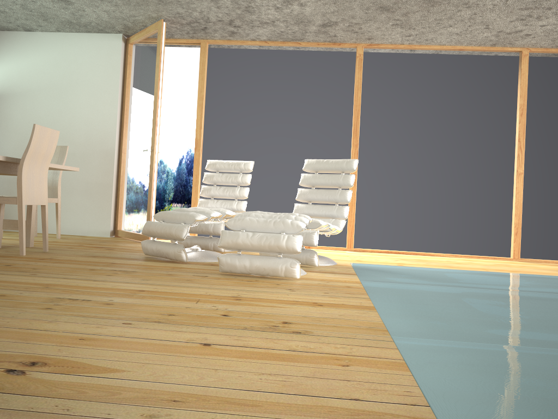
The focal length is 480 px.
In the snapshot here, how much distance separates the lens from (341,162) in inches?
181

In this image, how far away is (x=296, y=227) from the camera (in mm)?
3276

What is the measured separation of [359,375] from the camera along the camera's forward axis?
4.70ft

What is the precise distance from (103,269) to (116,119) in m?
3.02

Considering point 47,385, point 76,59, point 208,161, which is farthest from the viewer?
point 76,59

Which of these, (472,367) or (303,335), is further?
(303,335)

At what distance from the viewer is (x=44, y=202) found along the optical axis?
4021 mm

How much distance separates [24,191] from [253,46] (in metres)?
3.20

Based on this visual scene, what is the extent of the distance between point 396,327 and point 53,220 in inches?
196

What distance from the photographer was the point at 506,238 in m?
5.53

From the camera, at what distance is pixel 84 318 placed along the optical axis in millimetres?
1924

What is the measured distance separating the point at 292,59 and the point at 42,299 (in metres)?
4.33

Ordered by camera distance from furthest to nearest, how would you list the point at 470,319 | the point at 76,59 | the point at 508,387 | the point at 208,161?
1. the point at 76,59
2. the point at 208,161
3. the point at 470,319
4. the point at 508,387

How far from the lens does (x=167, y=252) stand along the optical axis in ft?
12.4

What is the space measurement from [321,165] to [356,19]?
1.60 metres

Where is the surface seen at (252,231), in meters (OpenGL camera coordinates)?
(-0.19, -0.25, -3.34)

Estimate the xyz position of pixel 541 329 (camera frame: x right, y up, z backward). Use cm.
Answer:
(118, -60, -216)

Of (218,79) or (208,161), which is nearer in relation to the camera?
(208,161)

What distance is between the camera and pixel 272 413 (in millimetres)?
1137

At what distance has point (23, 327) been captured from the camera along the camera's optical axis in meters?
1.75

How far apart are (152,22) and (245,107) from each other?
1.40m

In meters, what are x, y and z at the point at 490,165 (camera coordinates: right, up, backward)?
(2.44, 0.35, -5.57)
